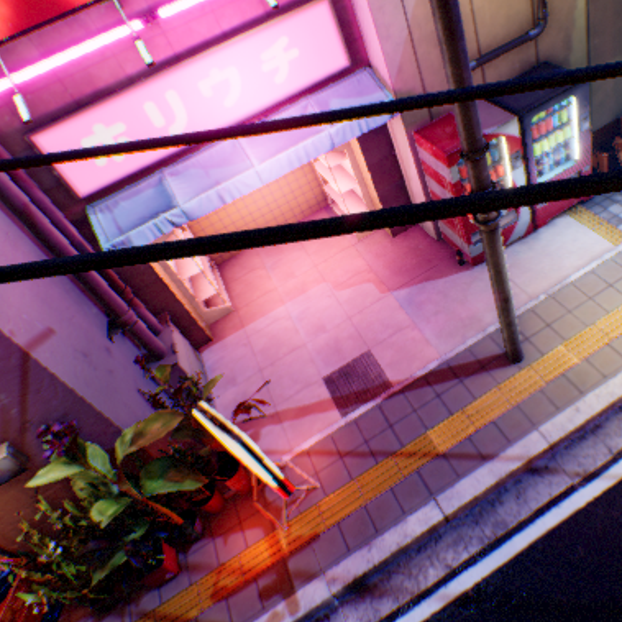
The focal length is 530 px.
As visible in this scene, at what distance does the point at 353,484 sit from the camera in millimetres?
6320

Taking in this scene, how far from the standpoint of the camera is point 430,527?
5.69 meters

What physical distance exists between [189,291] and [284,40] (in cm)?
415

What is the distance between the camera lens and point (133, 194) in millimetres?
6698

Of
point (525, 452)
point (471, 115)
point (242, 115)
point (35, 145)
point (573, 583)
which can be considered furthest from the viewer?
point (242, 115)

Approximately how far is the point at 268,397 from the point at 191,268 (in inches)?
98.4

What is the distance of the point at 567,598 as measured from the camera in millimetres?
4955

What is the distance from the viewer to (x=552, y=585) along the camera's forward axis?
16.6 ft

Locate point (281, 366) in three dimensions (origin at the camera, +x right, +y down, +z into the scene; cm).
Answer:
(-37, 77, 795)

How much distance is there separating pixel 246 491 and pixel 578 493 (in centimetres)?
381

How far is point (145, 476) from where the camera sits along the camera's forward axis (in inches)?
234

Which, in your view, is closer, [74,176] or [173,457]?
[173,457]

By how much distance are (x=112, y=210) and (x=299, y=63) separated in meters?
2.93

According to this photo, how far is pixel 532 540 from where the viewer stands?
5.36m

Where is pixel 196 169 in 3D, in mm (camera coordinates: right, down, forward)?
(-1400, -1803, 6693)

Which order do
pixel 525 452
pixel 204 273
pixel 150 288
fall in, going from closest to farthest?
pixel 525 452, pixel 150 288, pixel 204 273

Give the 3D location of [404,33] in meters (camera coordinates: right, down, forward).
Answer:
(1.17, -3.46, 6.10)

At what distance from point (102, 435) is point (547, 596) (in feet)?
15.3

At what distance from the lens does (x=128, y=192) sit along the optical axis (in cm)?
669

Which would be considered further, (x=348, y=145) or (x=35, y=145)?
(x=348, y=145)

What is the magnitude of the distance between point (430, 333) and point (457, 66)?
4181 millimetres

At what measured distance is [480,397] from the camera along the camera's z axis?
6333 millimetres

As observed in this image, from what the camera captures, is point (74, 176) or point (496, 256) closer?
point (496, 256)
